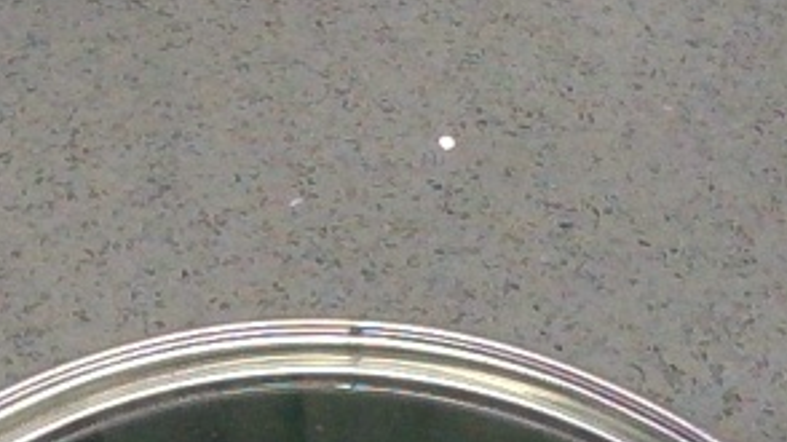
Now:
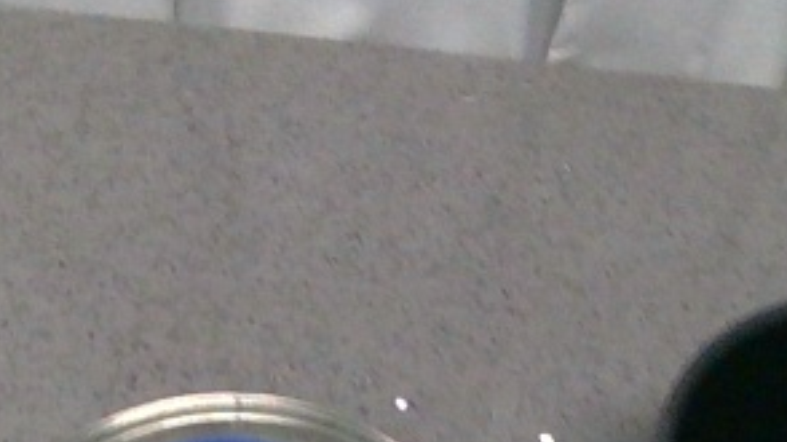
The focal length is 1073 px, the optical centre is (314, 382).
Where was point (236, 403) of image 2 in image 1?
out of view
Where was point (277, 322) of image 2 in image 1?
out of view
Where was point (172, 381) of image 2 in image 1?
out of view
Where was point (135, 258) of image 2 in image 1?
out of view
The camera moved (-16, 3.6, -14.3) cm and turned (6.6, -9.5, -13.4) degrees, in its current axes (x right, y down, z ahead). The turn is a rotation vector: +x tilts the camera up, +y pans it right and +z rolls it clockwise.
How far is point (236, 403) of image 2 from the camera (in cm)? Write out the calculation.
In image 1: out of view, so can't triangulate
Depth ≈ 37.5 cm
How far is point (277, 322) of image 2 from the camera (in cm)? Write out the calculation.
In image 1: out of view, so can't triangulate
Depth ≈ 41.2 cm
